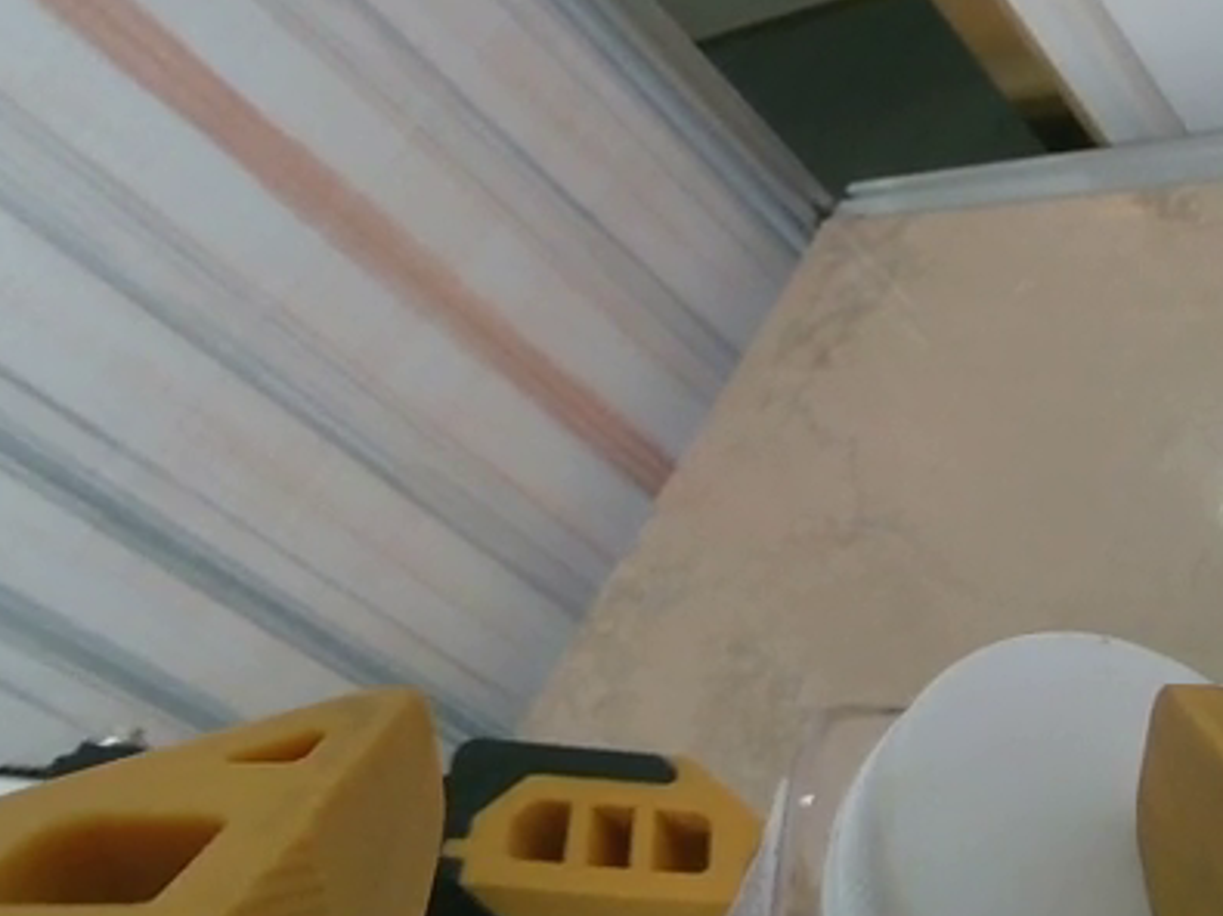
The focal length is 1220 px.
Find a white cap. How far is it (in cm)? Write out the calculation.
Pixel: (986, 892)
Edge pixels: (835, 835), (1138, 855)
Size in the image = sqrt((1138 - 835)^2 + (855 - 835)^2) = 304 px
True size ≈ 2.4 cm
Distance = focal length * true size / size in the image = 1220 * 2.4 / 304 = 9.6 cm
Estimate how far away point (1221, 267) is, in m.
0.650
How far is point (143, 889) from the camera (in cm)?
7.3
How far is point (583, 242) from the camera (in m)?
0.902
